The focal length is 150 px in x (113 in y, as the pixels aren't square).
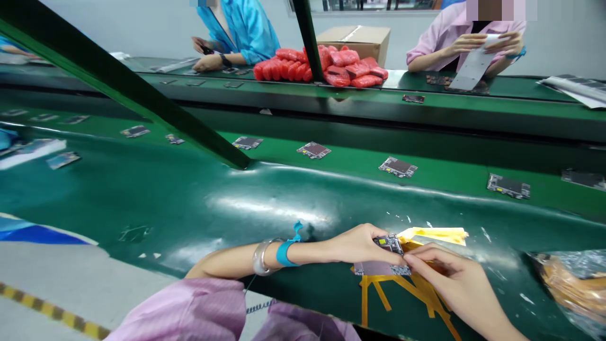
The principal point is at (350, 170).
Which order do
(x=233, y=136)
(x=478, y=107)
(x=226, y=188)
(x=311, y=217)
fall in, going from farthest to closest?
(x=478, y=107) → (x=233, y=136) → (x=226, y=188) → (x=311, y=217)

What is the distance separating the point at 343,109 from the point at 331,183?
0.450m

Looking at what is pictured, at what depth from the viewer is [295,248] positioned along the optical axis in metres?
0.226

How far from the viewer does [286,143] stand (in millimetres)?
505

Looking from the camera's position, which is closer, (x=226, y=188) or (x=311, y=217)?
(x=311, y=217)

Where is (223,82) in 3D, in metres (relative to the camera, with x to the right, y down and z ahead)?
(-0.704, -0.643, 0.819)

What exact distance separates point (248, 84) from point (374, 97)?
2.282ft

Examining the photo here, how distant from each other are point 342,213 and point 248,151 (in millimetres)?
402

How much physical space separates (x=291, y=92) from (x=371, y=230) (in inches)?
34.42

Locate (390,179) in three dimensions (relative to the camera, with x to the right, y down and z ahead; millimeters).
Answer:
(109, 35, 398)

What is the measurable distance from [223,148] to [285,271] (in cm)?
37.6

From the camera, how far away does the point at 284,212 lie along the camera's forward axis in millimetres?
356

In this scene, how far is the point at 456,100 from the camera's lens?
639 millimetres

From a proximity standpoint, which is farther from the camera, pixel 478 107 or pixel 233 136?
pixel 478 107

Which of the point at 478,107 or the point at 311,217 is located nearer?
the point at 311,217

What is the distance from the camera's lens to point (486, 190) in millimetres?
376

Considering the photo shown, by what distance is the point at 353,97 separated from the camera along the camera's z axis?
2.229ft

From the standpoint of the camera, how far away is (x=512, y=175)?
41.0 cm

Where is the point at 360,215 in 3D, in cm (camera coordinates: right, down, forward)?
(2.5, 14.3, 34.3)

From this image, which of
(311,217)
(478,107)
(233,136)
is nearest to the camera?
(311,217)

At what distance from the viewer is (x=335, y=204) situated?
1.181 ft

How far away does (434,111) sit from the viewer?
58.2cm

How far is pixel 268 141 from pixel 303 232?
41.0 cm
